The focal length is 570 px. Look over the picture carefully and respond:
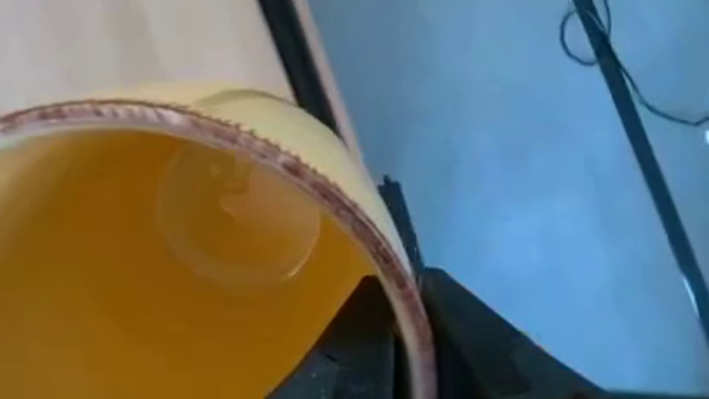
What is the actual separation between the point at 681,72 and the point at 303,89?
1775mm

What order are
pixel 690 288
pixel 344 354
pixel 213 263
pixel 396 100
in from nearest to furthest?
1. pixel 344 354
2. pixel 213 263
3. pixel 396 100
4. pixel 690 288

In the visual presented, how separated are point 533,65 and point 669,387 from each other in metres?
0.965

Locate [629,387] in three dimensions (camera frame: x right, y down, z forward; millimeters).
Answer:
(737, 506, 1531)

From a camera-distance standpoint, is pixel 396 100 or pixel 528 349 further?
pixel 396 100

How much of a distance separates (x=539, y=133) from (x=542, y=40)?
26.9 cm

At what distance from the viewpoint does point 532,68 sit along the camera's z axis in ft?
5.164

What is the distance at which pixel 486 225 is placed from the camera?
144.7 centimetres

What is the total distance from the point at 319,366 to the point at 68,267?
8.8cm

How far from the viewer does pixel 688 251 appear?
167.7cm

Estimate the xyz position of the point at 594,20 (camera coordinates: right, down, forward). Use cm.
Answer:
(69.9, -52.3, 168.6)

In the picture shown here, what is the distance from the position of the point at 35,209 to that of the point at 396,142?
1.290 m

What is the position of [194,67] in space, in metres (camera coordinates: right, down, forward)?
(-0.098, -0.080, 0.342)

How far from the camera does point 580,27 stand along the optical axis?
1661 millimetres

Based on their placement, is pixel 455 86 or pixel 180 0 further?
pixel 455 86

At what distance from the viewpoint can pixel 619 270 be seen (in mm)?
1579

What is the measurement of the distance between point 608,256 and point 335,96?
4.556 ft

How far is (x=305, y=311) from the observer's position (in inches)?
6.05

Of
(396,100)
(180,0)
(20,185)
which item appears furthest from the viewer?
(396,100)

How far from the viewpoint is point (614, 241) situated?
62.50 inches

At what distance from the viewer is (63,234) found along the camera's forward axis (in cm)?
12.7

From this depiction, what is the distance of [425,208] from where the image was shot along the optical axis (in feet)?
4.566

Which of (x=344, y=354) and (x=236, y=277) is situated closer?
(x=344, y=354)
